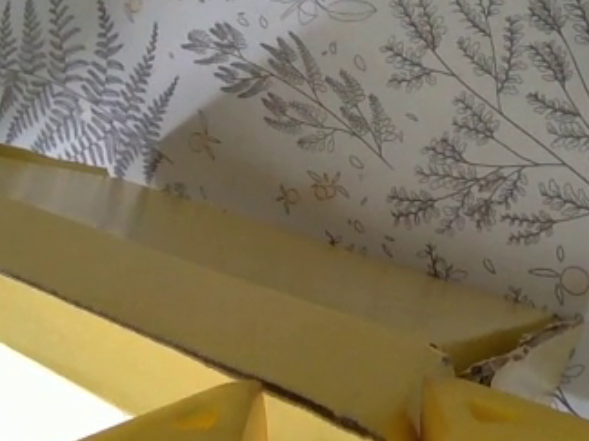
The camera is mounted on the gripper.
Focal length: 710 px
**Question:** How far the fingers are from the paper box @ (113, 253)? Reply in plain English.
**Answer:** 6.2 cm, roughly.

